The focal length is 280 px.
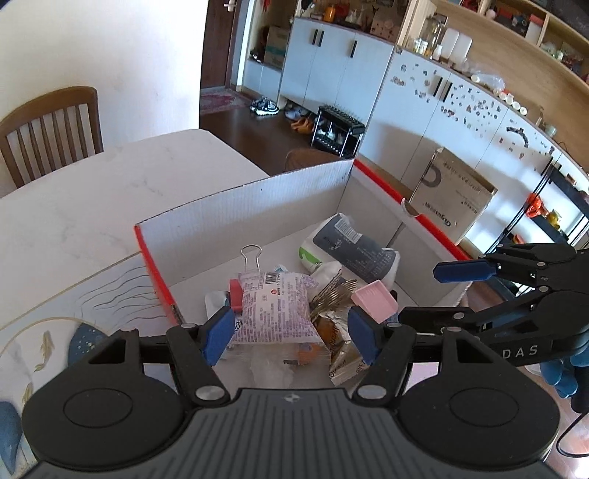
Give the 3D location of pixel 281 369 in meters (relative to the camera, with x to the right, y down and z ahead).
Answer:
(-0.009, 0.115, 0.242)

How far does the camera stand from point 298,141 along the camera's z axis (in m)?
2.142

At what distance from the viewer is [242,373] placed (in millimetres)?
242

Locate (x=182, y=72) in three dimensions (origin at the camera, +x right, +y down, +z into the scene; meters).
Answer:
(-0.467, -0.749, 0.956)

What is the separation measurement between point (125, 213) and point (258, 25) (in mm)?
2823

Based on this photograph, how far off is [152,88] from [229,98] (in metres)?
1.830

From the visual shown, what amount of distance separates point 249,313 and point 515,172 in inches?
67.31

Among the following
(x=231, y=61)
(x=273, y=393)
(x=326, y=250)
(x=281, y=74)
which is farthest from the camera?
(x=231, y=61)

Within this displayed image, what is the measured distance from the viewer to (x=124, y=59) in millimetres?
739

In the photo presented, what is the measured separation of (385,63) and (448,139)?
65.8cm

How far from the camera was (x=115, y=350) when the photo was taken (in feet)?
0.253

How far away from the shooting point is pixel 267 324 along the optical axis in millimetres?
218

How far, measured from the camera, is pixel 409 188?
1.774 meters

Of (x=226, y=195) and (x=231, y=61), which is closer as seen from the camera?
(x=226, y=195)

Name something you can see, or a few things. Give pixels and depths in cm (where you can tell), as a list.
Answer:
- gold foil packet (337,346): 25.2 cm
- fish-print mat (74,331): 22.6 cm
- white table (92,206): 34.4 cm
- binder clip (251,255)
- brown carton (452,198): 141.7 cm
- purple-printed snack bag (274,306): 22.6 cm

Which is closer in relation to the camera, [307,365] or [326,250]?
[307,365]

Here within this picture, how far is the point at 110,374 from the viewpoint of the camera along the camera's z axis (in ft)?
0.191

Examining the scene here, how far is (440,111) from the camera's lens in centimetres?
137.4
